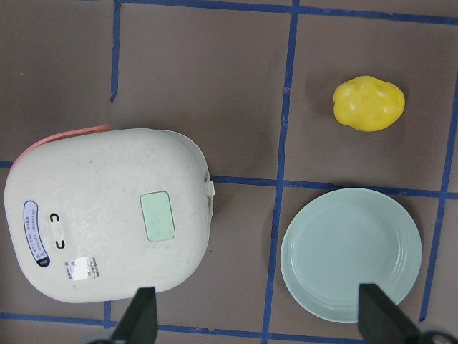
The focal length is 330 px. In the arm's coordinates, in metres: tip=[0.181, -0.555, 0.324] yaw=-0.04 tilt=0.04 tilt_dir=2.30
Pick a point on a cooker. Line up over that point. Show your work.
Cooker: at (107, 215)
Going straight down, the gripper lands at: (245, 197)
Gap right in the picture ≈ -0.128 m
Gap up in the picture ≈ 0.013 m (measured parallel to the ground, though from here the point appears below the landing spot)
Picture right, in the arm's axes = (cos(yaw), sin(yaw)) = (cos(-0.04), sin(-0.04)) = (0.999, -0.040)
Picture up, in the arm's axes = (-sin(yaw), cos(yaw)) = (0.040, 0.999)
Move = gap right · picture right + gap up · picture up = -0.128 · (0.999, -0.040) + 0.013 · (0.040, 0.999) = (-0.127, 0.018) m
Target = tip + move = (0.181, -0.555) + (-0.127, 0.018) = (0.054, -0.537) m
Distance to move = √((-0.127)² + 0.018²) = 0.128 m
Lined up to begin with (within 0.02 m)? 0.128 ≥ 0.02, so no
